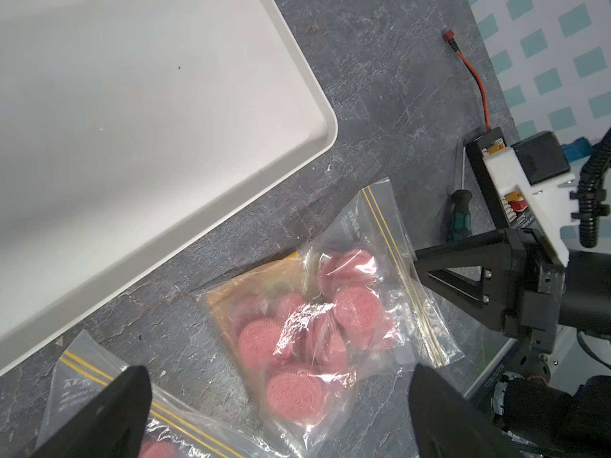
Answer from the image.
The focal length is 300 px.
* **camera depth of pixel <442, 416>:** 84 mm
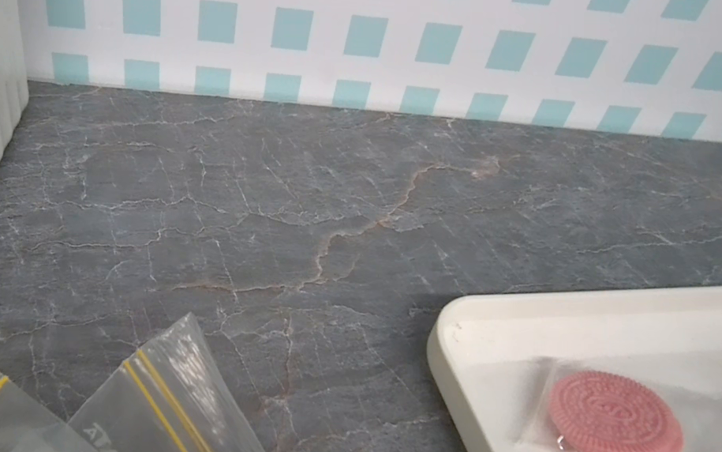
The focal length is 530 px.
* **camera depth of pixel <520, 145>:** 451 mm
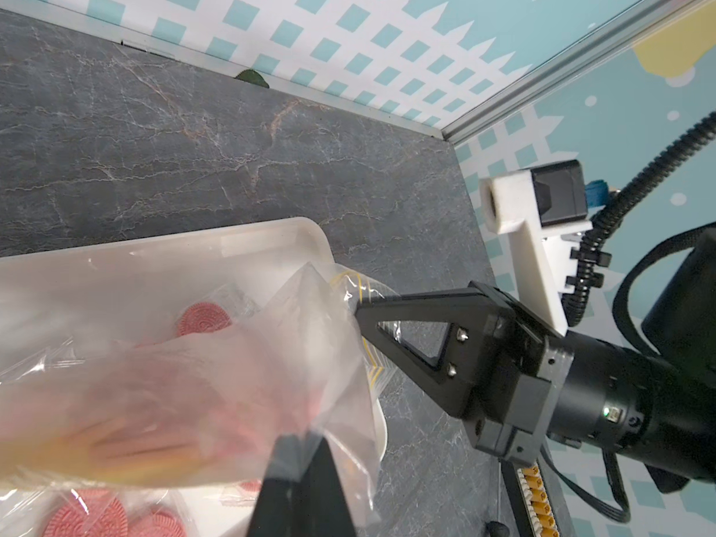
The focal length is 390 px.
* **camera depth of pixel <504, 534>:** 482 mm
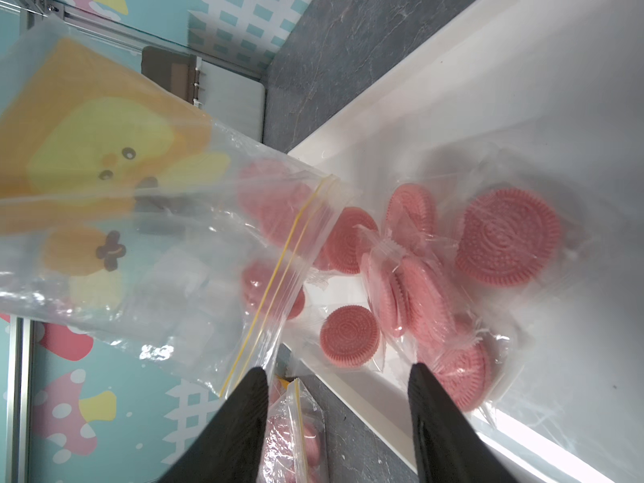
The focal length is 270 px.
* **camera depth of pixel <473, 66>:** 147 mm
